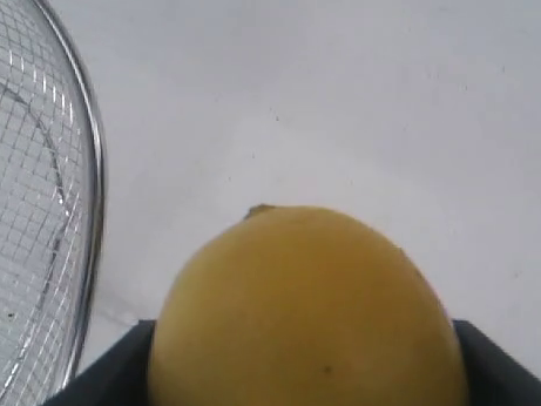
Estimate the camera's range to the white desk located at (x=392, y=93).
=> From the viewpoint of this photo, the white desk located at (x=392, y=93) is 24.5 centimetres away.
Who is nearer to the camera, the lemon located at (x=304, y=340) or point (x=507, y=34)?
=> Between the lemon located at (x=304, y=340) and point (x=507, y=34), the one closer to the camera is the lemon located at (x=304, y=340).
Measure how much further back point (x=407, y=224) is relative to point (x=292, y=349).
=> In this image, point (x=407, y=224) is behind point (x=292, y=349) by roughly 15.9 centimetres.
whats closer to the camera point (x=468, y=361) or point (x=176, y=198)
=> Of point (x=468, y=361) and point (x=176, y=198), the one in front from the camera's view is point (x=468, y=361).
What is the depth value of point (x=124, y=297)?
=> The range from the camera to point (x=124, y=297) is 26.2 centimetres.
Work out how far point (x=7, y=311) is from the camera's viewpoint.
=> From the lens, point (x=7, y=311) is about 26.5 centimetres away.
